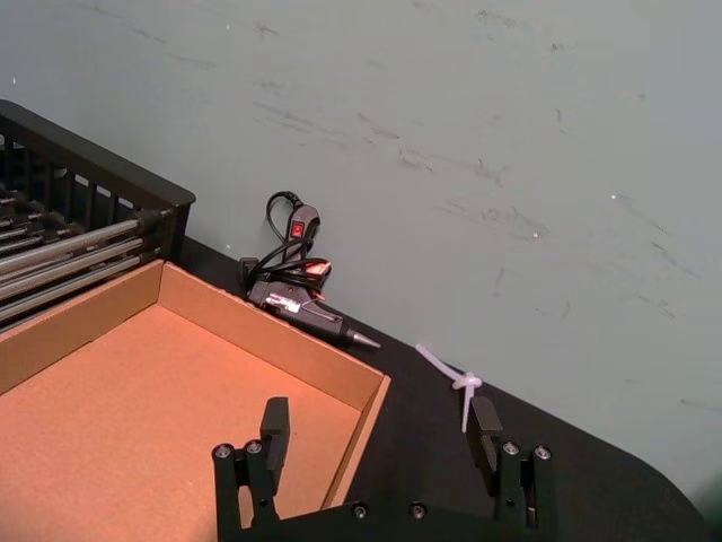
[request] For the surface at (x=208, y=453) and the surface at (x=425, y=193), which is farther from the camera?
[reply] As for the surface at (x=208, y=453) and the surface at (x=425, y=193), the farther away is the surface at (x=425, y=193).
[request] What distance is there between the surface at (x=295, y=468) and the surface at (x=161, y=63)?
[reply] From the surface at (x=295, y=468) to the surface at (x=161, y=63) it is 0.383 meters.
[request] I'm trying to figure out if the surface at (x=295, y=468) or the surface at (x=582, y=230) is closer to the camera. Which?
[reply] From the camera's viewpoint, the closer of the surface at (x=295, y=468) and the surface at (x=582, y=230) is the surface at (x=295, y=468).
